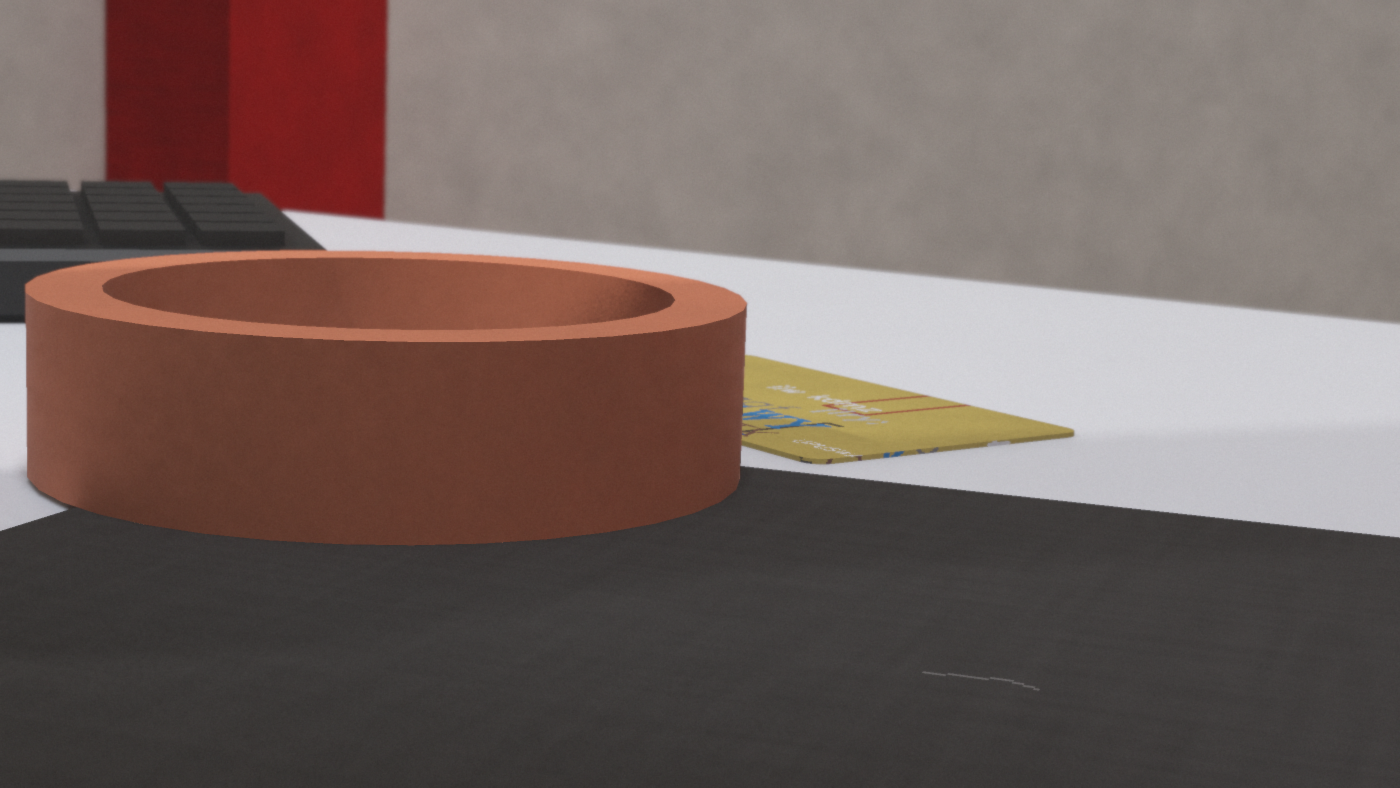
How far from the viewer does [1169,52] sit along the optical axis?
242.1 centimetres

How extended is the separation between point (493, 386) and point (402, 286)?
8.5 centimetres

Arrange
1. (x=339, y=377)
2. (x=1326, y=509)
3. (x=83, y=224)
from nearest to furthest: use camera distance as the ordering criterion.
(x=339, y=377), (x=1326, y=509), (x=83, y=224)

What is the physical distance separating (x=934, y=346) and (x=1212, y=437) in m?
0.096

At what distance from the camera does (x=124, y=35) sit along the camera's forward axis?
2219mm

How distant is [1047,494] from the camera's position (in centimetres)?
32.7

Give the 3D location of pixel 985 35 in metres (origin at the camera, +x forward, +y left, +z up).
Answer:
(2.400, -0.285, 0.358)

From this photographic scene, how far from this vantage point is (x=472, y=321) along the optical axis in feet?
1.184

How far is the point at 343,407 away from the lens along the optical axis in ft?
0.909

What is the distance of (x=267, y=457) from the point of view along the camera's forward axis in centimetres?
27.9

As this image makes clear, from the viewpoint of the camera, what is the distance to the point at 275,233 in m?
0.467

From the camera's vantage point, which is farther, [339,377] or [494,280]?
[494,280]

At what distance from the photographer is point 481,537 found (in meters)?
0.282

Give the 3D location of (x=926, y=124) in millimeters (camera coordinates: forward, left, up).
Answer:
(2410, -227, 270)

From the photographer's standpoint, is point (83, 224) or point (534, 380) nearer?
point (534, 380)

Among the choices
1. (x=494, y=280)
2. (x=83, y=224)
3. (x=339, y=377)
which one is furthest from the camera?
(x=83, y=224)

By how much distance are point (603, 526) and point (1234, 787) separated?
10.5cm

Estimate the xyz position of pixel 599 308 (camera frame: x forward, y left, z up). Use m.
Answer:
(0.350, 0.015, 0.012)

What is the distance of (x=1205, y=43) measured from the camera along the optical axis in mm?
2422

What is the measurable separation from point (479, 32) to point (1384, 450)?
204.1 cm

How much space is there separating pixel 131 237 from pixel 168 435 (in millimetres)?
186

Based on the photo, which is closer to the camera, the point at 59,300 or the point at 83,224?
the point at 59,300

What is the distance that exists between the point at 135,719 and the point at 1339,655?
121 mm
